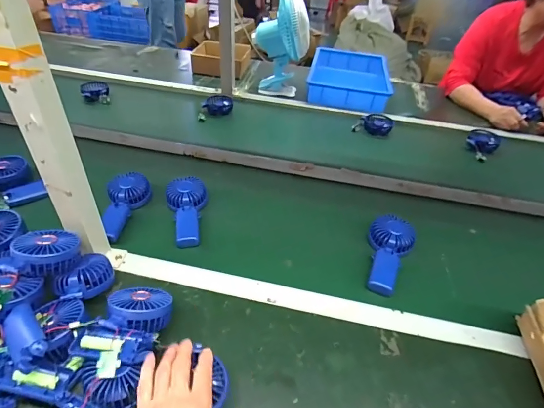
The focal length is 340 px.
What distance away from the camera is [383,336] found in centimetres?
53.0

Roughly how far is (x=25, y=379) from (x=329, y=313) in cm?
41.8

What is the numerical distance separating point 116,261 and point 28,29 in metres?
0.37

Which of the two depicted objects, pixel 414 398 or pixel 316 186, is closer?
pixel 414 398

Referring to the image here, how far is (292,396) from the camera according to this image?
453mm

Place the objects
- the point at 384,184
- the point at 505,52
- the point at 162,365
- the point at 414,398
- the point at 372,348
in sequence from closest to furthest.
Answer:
the point at 162,365 → the point at 414,398 → the point at 372,348 → the point at 384,184 → the point at 505,52

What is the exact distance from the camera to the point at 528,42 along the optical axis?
126.0cm

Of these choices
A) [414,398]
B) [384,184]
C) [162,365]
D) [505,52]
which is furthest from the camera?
[505,52]

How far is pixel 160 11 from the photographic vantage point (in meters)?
2.34

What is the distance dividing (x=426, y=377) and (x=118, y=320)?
0.43m

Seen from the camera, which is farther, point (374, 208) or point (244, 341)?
point (374, 208)

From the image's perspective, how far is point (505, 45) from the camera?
1.25m

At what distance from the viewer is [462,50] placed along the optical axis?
1.31 meters

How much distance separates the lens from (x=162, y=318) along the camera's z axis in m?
0.48

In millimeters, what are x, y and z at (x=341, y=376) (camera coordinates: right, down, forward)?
(95, 238, 476)

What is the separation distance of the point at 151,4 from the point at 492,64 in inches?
83.04

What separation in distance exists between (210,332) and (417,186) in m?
0.60

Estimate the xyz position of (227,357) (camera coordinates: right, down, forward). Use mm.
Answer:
(-65, 219, 487)

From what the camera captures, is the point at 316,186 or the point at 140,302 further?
the point at 316,186

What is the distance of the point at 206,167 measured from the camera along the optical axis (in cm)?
88.0

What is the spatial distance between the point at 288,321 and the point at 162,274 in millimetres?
231

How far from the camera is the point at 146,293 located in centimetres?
49.5

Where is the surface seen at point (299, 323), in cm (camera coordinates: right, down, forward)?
(4.2, 18.5, 53.3)
